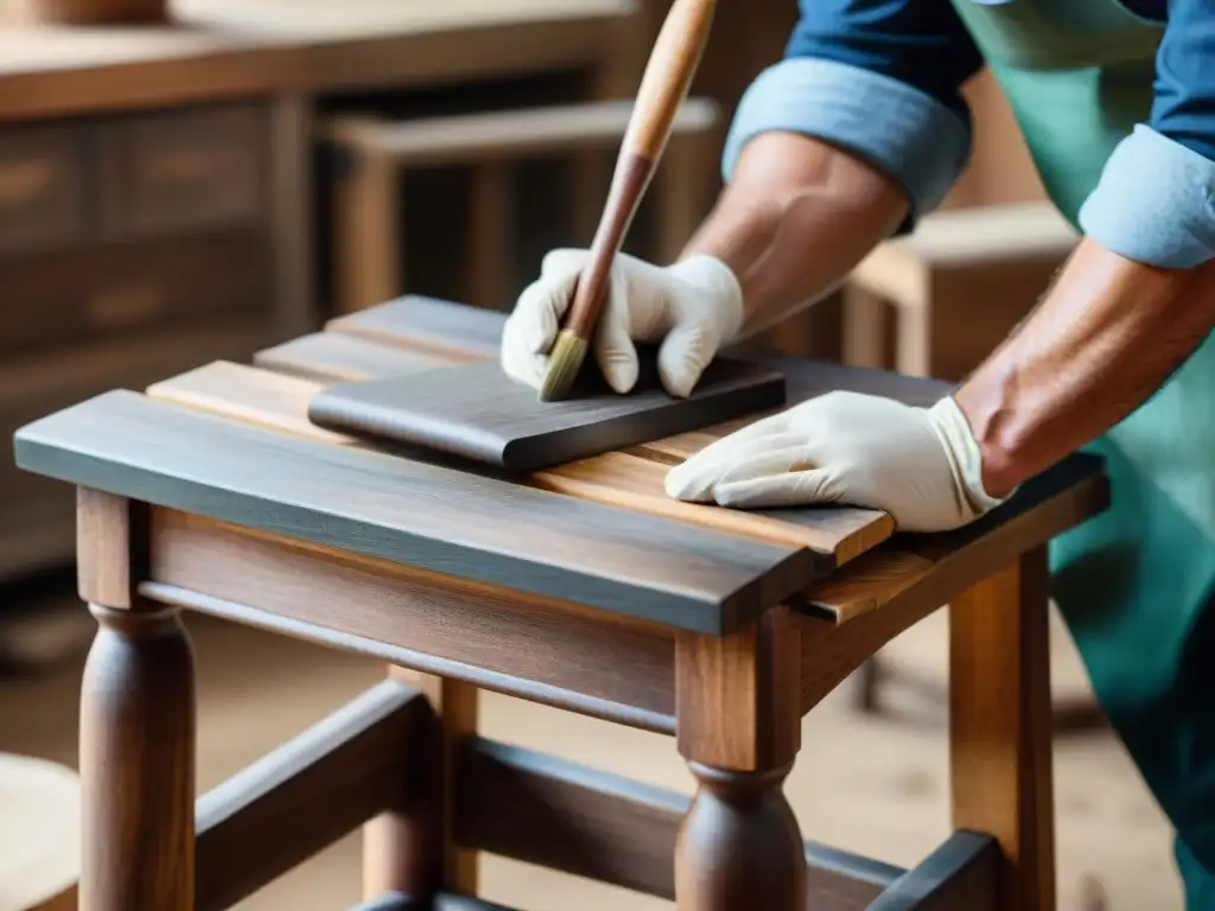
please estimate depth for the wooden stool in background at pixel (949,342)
269.7 cm

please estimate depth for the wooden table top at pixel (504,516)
160.9 cm

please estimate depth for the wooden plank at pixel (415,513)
160.8 cm

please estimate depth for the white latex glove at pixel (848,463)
164.4 cm

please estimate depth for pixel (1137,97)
192.8 cm

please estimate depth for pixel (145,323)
306.3 cm

